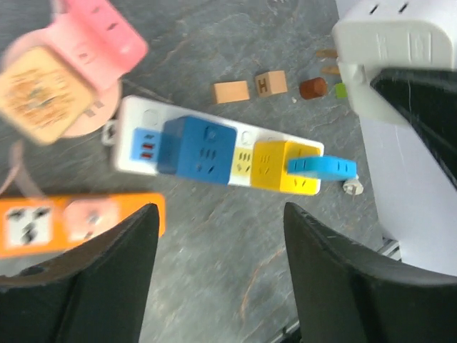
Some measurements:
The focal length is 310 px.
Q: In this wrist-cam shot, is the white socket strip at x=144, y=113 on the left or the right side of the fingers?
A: Left.
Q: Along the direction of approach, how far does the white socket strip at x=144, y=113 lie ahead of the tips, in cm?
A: 17.5 centimetres.
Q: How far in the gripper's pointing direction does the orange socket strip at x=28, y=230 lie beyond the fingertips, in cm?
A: 5.5 centimetres.
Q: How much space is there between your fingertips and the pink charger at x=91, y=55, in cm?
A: 17.8 centimetres.
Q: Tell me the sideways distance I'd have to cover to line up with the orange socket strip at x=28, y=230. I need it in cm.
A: 17.2 centimetres to the left.
